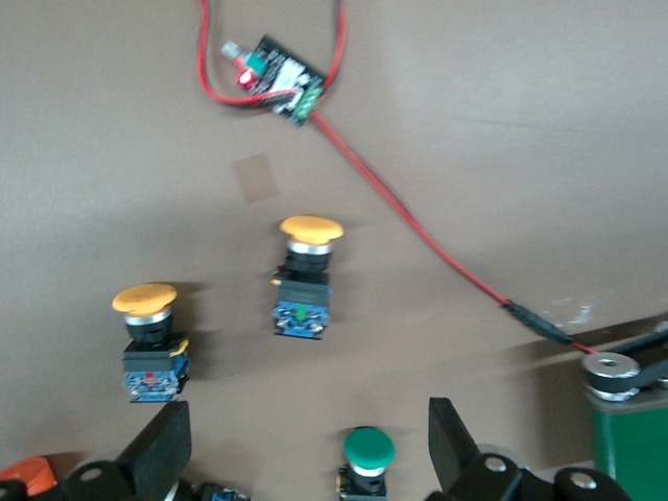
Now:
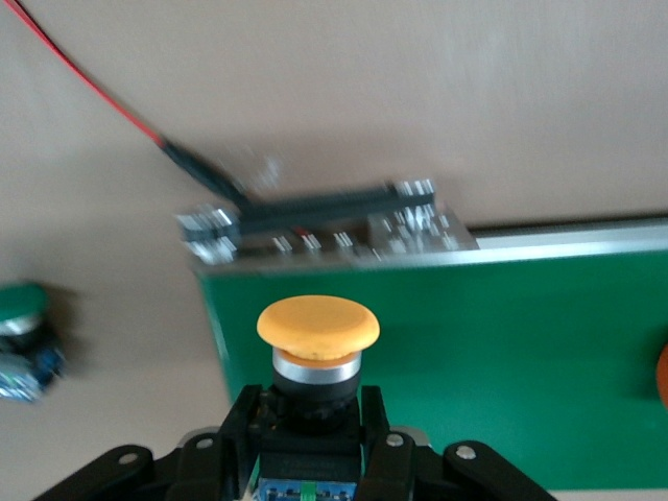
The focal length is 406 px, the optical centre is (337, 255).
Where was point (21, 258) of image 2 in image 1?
[361, 404]
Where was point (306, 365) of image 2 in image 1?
out of view
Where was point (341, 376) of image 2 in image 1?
out of view
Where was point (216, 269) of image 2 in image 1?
[624, 406]
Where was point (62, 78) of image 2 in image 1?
[431, 262]
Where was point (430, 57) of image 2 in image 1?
out of view
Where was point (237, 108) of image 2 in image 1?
[565, 271]
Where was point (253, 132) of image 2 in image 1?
[574, 287]
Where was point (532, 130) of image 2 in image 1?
out of view
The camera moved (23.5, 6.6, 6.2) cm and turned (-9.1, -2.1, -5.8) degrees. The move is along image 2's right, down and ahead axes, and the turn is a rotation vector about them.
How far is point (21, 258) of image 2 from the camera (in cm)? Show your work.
Match in image 1: (361, 404)
Lens distortion: small
Without the rotation = (361, 404) rotated by (9.1, 2.1, 5.8) degrees = (363, 337)
Parallax in x = 363 - 21 = 342 px
Pixels from centre = 363 - 337 = 26 px
Depth = (focal length * move right - pixels from centre * move ahead) / parallax = (406 * 23.5 - 26 * 6.2) / 342 = (9541 - 161.2) / 342 = 9379.8 / 342 = 27.4 cm
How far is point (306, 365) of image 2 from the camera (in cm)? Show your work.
Match in image 1: out of view, so can't triangulate
Estimated depth ~ 12.7 cm
